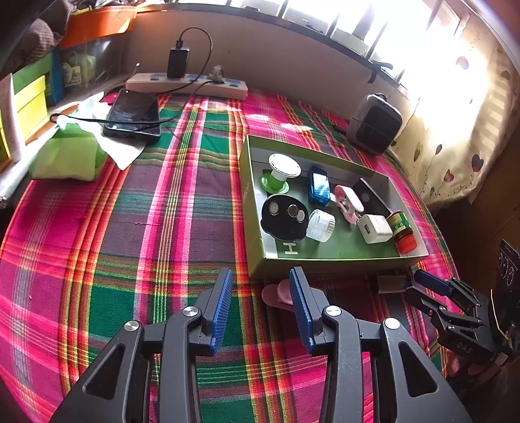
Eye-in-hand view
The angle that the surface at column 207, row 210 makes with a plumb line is 90°.
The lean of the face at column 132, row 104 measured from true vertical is 70°.
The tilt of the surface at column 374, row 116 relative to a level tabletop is 85°.
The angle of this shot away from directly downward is 43°.
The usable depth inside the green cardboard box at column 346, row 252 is 36 mm.
